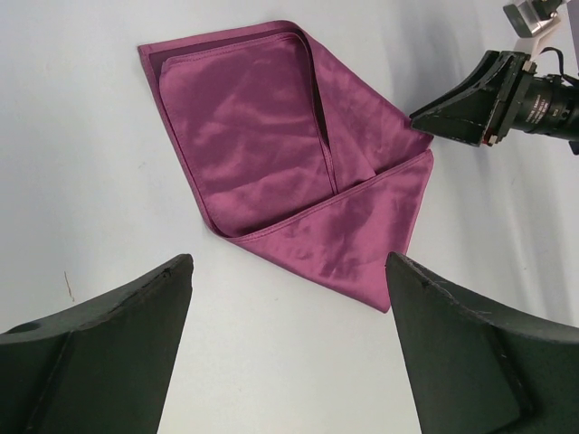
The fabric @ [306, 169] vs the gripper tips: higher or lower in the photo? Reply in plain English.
The fabric @ [306, 169] is higher in the photo.

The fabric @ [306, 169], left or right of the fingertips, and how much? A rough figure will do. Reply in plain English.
About 17 mm right.

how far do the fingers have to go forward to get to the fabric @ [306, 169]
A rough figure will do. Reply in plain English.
206 mm forward.

